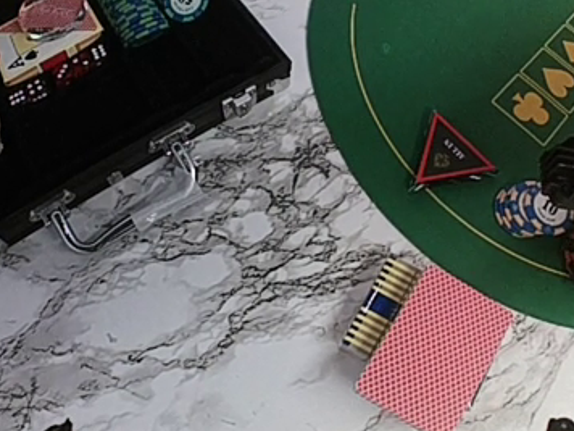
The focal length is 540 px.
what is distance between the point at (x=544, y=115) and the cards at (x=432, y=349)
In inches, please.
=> About 8.8in, straight-line.
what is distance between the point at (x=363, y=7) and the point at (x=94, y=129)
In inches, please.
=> About 9.6in, straight-line.
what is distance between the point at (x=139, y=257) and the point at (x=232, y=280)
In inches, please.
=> About 2.6in, straight-line.
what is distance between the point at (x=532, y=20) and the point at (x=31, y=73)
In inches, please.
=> About 17.1in, straight-line.
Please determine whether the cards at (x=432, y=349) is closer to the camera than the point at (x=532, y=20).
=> yes
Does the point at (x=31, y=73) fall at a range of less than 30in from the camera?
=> yes
